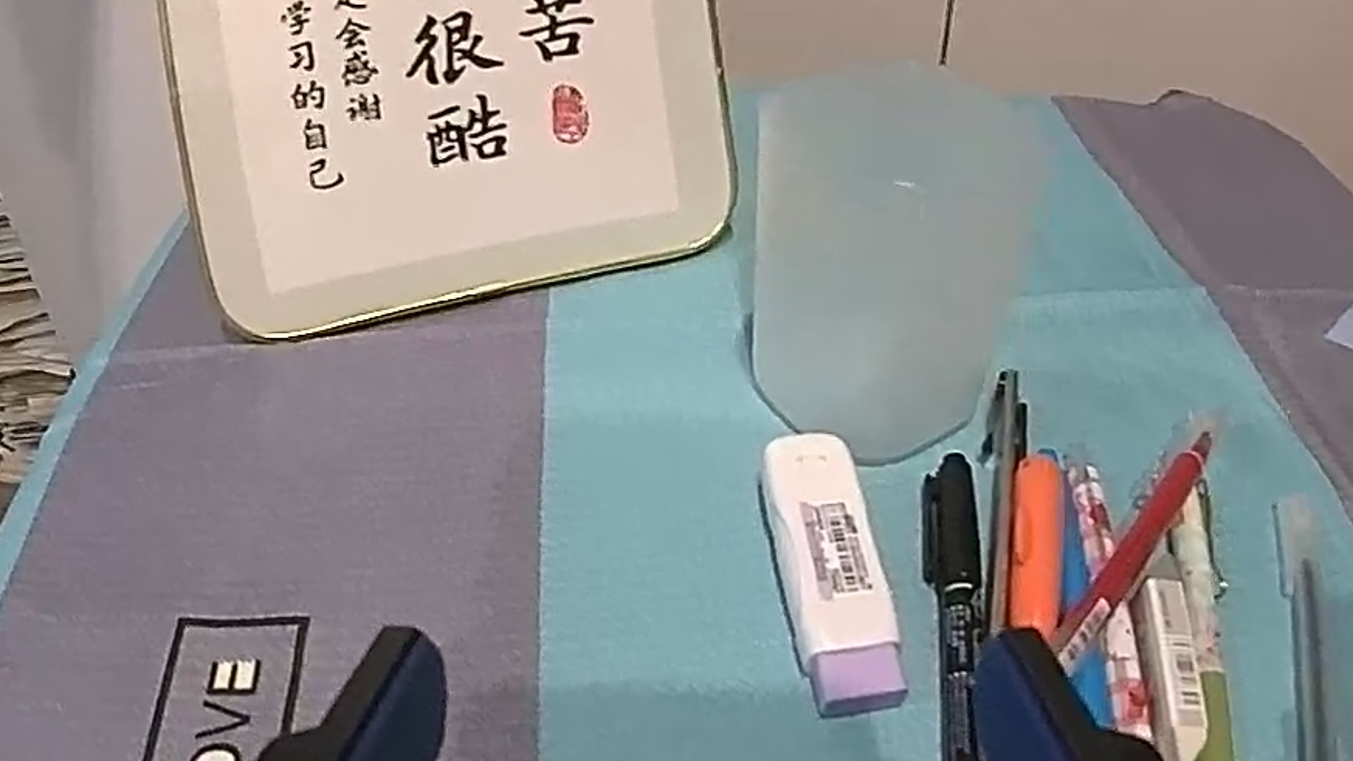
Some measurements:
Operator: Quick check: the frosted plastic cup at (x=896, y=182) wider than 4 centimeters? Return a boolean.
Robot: True
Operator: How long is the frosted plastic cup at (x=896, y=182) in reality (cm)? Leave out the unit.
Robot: 11.4
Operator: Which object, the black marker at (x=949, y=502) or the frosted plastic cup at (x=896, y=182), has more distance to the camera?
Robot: black marker
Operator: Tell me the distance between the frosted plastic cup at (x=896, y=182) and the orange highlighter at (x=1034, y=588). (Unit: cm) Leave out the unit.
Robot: 10.7
